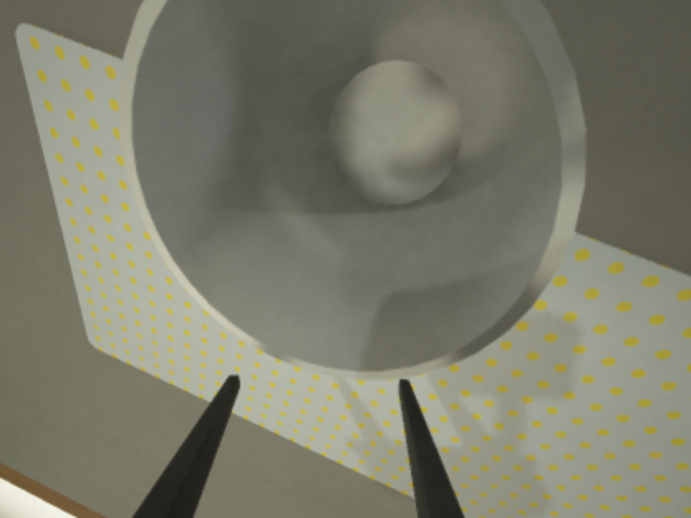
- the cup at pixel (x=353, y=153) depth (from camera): 15 cm
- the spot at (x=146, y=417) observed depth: 35 cm
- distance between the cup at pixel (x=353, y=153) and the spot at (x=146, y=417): 37 cm
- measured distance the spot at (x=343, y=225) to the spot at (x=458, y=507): 10 cm
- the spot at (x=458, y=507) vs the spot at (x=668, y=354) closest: the spot at (x=458, y=507)
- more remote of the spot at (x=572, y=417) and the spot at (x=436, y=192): the spot at (x=572, y=417)
